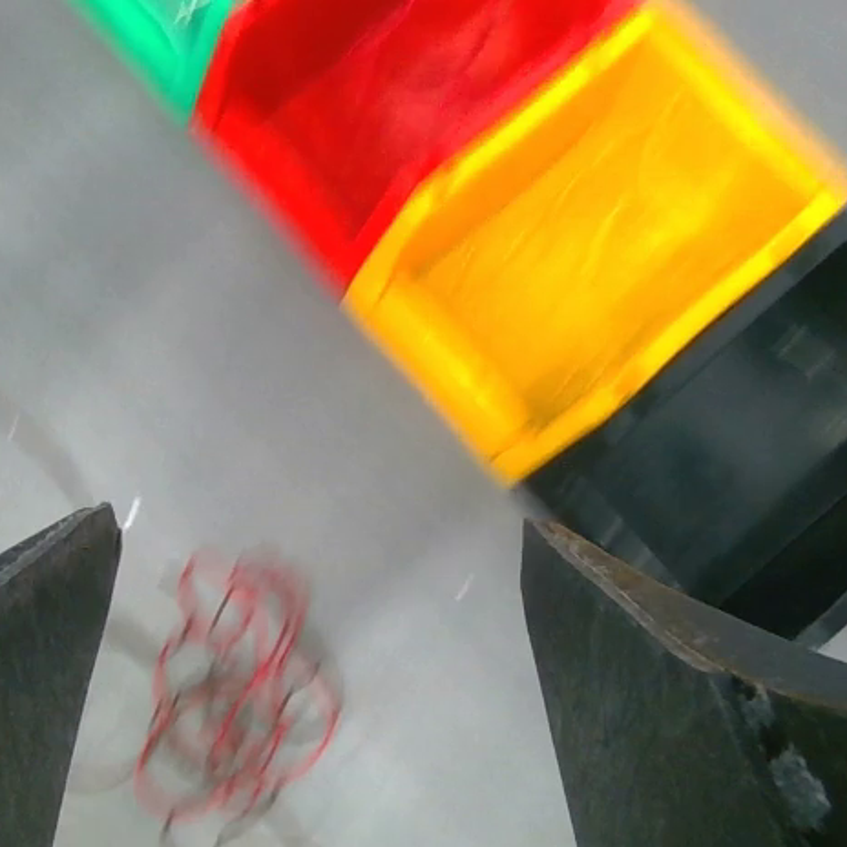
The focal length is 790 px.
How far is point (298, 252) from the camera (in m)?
0.41
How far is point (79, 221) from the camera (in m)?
0.42
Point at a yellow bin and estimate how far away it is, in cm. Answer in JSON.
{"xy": [575, 245], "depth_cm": 39.6}
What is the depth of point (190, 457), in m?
0.41
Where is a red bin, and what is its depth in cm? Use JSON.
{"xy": [356, 86], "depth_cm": 41.3}
